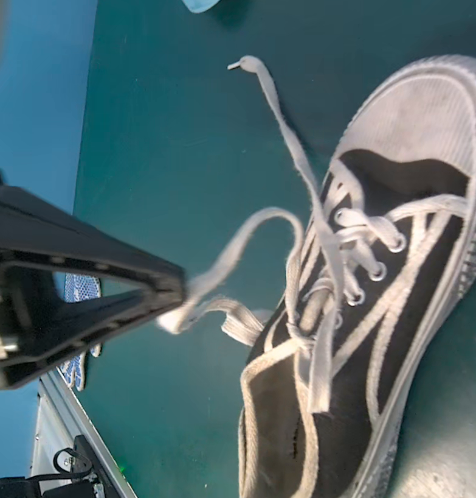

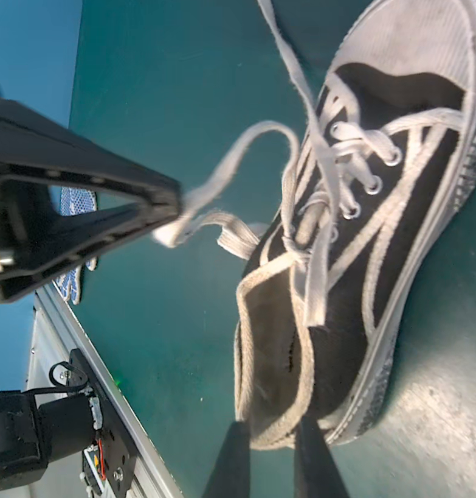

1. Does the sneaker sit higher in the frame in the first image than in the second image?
no
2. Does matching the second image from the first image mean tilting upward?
no
